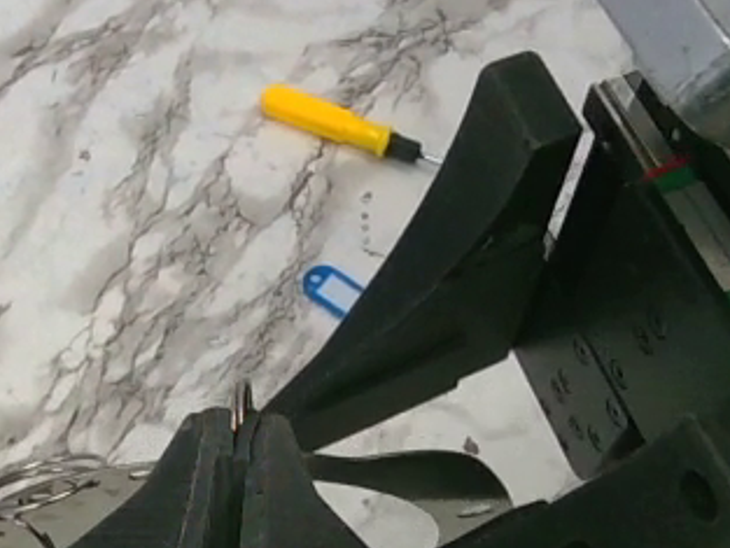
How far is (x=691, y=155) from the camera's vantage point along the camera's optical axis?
0.16 m

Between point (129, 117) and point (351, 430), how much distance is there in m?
0.37

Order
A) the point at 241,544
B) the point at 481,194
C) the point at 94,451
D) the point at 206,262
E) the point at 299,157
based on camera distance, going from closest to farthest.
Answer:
the point at 241,544, the point at 481,194, the point at 94,451, the point at 206,262, the point at 299,157

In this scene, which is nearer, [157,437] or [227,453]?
[227,453]

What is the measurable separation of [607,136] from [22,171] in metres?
0.43

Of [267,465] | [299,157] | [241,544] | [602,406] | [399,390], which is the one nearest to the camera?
[241,544]

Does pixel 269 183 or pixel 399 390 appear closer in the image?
pixel 399 390

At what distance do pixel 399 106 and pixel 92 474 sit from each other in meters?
0.28

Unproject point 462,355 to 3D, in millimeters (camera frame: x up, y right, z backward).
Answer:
(-20, 23, -224)

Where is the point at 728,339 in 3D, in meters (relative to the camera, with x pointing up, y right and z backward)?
(-0.010, 0.055, -0.143)

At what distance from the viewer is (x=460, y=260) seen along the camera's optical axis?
181 mm

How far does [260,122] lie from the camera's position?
0.55 meters

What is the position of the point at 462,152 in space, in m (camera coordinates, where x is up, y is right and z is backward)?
(0.023, 0.018, -0.176)

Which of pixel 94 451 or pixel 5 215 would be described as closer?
pixel 94 451

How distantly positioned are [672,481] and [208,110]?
45.2cm

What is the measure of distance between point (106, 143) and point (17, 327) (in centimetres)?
12.6

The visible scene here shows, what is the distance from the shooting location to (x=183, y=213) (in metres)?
0.52

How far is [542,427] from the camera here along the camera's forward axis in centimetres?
47.3

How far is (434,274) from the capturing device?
0.19 metres

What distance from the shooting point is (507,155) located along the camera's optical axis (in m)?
0.16

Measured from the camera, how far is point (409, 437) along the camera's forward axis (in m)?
0.46

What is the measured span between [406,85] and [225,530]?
0.50 metres

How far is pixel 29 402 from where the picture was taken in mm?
455
